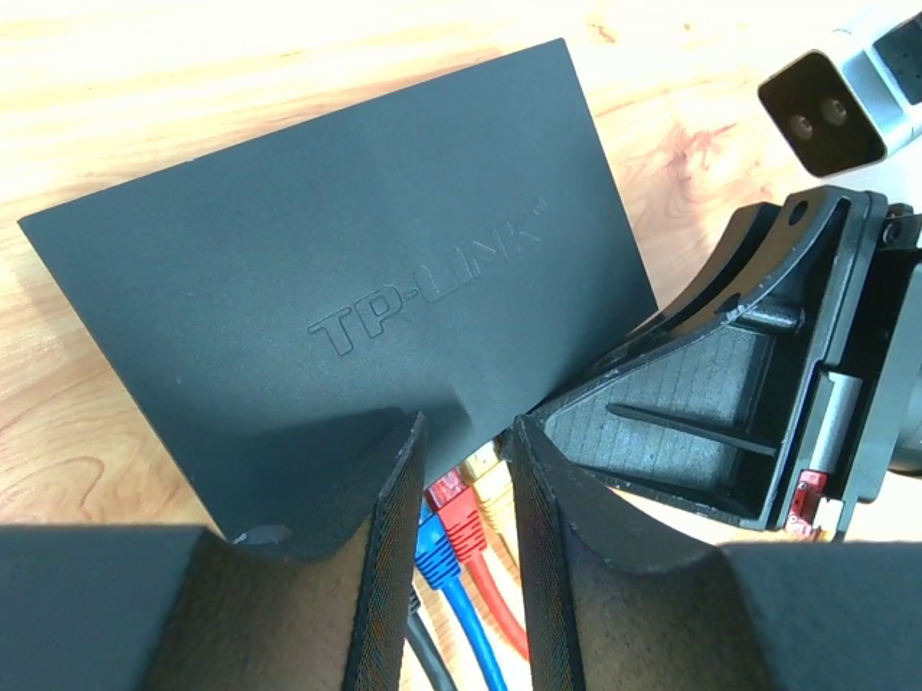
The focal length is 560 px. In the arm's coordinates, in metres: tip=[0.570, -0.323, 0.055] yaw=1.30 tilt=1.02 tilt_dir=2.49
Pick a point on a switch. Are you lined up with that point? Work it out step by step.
Switch: at (362, 288)
Spot straight below the gripper: (447, 424)
Error right in the image ≈ -0.026 m
Error up in the image ≈ 0.035 m
Image right, in the arm's axes = (cos(yaw), sin(yaw)) = (cos(1.30), sin(1.30)) = (0.267, 0.964)
Image up, in the arm's axes = (-sin(yaw), cos(yaw)) = (-0.964, 0.267)
Move = error right · image right + error up · image up = -0.026 · (0.267, 0.964) + 0.035 · (-0.964, 0.267) = (-0.041, -0.016) m
New position = tip + move = (0.570, -0.323) + (-0.041, -0.016) = (0.529, -0.339) m
Length of the move = √((-0.041)² + (-0.016)²) = 0.044 m
Lined up (within 0.02 m)? 0.044 ≥ 0.02, so no
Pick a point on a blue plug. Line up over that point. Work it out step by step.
Blue plug: at (434, 547)
Spot straight below the gripper: (447, 424)
Error right in the image ≈ 0.003 m
Error up in the image ≈ -0.038 m
Image right, in the arm's axes = (cos(yaw), sin(yaw)) = (cos(1.30), sin(1.30)) = (0.267, 0.964)
Image up, in the arm's axes = (-sin(yaw), cos(yaw)) = (-0.964, 0.267)
Move = error right · image right + error up · image up = 0.003 · (0.267, 0.964) + (-0.038) · (-0.964, 0.267) = (0.037, -0.007) m
New position = tip + move = (0.570, -0.323) + (0.037, -0.007) = (0.607, -0.330) m
Length of the move = √(0.037² + (-0.007)²) = 0.038 m
Lined up already (within 0.02 m)? 0.038 ≥ 0.02, so no
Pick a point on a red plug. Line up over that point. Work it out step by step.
Red plug: at (458, 507)
Spot straight below the gripper: (447, 424)
Error right in the image ≈ 0.012 m
Error up in the image ≈ -0.027 m
Image right, in the arm's axes = (cos(yaw), sin(yaw)) = (cos(1.30), sin(1.30)) = (0.267, 0.964)
Image up, in the arm's axes = (-sin(yaw), cos(yaw)) = (-0.964, 0.267)
Move = error right · image right + error up · image up = 0.012 · (0.267, 0.964) + (-0.027) · (-0.964, 0.267) = (0.029, 0.004) m
New position = tip + move = (0.570, -0.323) + (0.029, 0.004) = (0.599, -0.319) m
Length of the move = √(0.029² + 0.004²) = 0.029 m
Lined up already (within 0.02 m)? 0.029 ≥ 0.02, so no
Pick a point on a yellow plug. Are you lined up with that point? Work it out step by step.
Yellow plug: at (486, 464)
Spot straight below the gripper: (447, 424)
Error right in the image ≈ 0.031 m
Error up in the image ≈ -0.016 m
Image right, in the arm's axes = (cos(yaw), sin(yaw)) = (cos(1.30), sin(1.30)) = (0.267, 0.964)
Image up, in the arm's axes = (-sin(yaw), cos(yaw)) = (-0.964, 0.267)
Move = error right · image right + error up · image up = 0.031 · (0.267, 0.964) + (-0.016) · (-0.964, 0.267) = (0.024, 0.026) m
New position = tip + move = (0.570, -0.323) + (0.024, 0.026) = (0.594, -0.297) m
Length of the move = √(0.024² + 0.026²) = 0.035 m
Lined up (within 0.02 m)? 0.035 ≥ 0.02, so no
